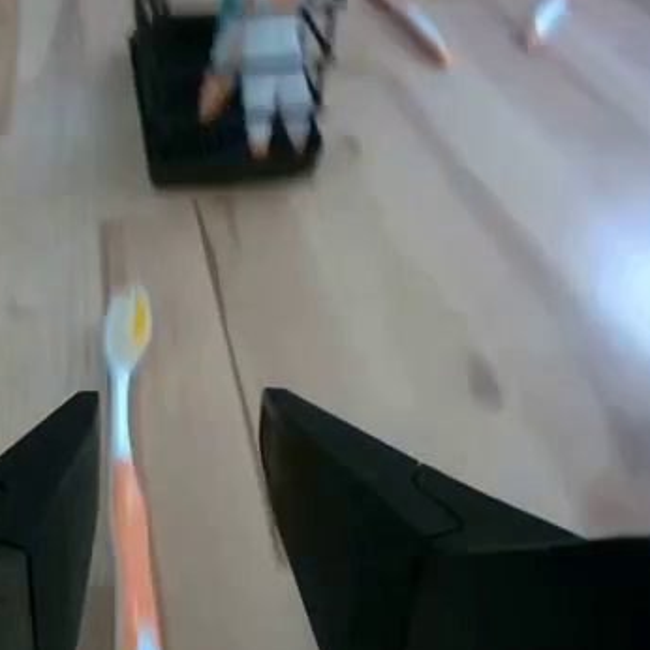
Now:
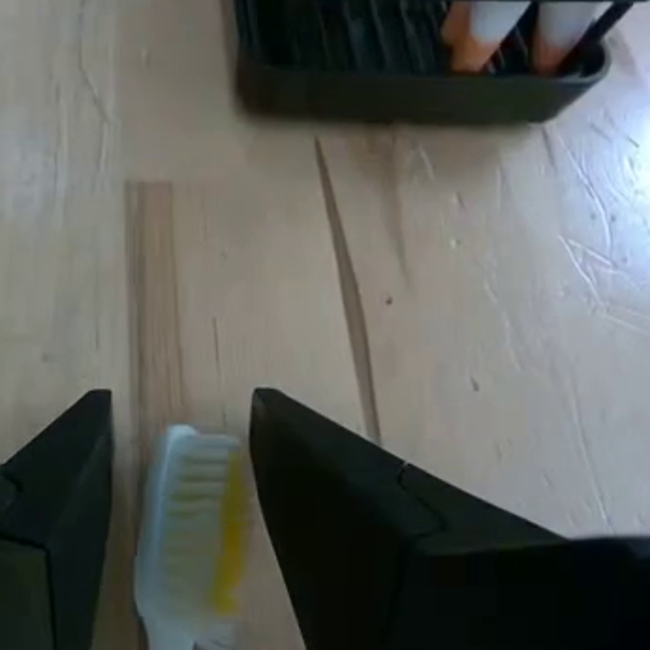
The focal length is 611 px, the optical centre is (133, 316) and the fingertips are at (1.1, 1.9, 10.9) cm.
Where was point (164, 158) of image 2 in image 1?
[116, 209]
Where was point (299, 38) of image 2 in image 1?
[174, 148]
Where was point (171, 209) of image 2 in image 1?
[121, 233]
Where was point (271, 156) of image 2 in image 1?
[170, 207]
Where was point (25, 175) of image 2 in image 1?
[49, 224]
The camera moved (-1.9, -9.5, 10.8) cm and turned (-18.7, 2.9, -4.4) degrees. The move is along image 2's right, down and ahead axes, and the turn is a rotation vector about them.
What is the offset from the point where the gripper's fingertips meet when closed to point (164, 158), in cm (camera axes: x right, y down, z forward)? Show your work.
Match in image 1: (116, 209)
Lens distortion: small
Without the rotation = (116, 209) rotated by (18.7, -2.9, 4.4) degrees = (98, -20)
Shift in y = -20 - 158 = -178 px
Pixels from centre = -20 - 316 = -336 px
Depth = (focal length * move down - pixels from centre * move ahead) / shift = (611 * (-9.5) - (-336) * 10.8) / (-178) = (-5804.5 - (-3628.8)) / (-178) = -2175.7 / (-178) = 12.2 cm
Right of the camera = (x - centre x) * depth / focal length = (164 - 133) * 12.2 / 611 = 0.6 cm
Down from the camera = (y - centre y) * depth / focal length = (158 - 316) * 12.2 / 611 = -3.2 cm
From the fingertips = (right, down, depth) - fingertips = (0.6, -3.2, 12.2) - (1.1, 1.9, 10.9) = (-0.5, -5.1, 1.3) cm
If I closed now, would that point be between the fingertips? no
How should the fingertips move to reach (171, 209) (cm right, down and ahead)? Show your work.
Match in image 1: (121, 233)
Lens distortion: small
Without the rotation = (121, 233) rotated by (18.7, -2.9, 4.4) degrees = (102, 10)
Shift in y = 10 - 209 = -199 px
Pixels from centre = 10 - 316 = -306 px
Depth = (focal length * move down - pixels from centre * move ahead) / shift = (611 * (-9.5) - (-306) * 10.8) / (-199) = (-5804.5 - (-3304.8)) / (-199) = -2499.7 / (-199) = 12.6 cm
Right of the camera = (x - centre x) * depth / focal length = (171 - 133) * 12.6 / 611 = 0.8 cm
Down from the camera = (y - centre y) * depth / focal length = (209 - 316) * 12.6 / 611 = -2.2 cm
From the fingertips = (right, down, depth) - fingertips = (0.8, -2.2, 12.6) - (1.1, 1.9, 10.9) = (-0.3, -4.1, 1.7) cm
If I closed now, would that point be between the fingertips? no
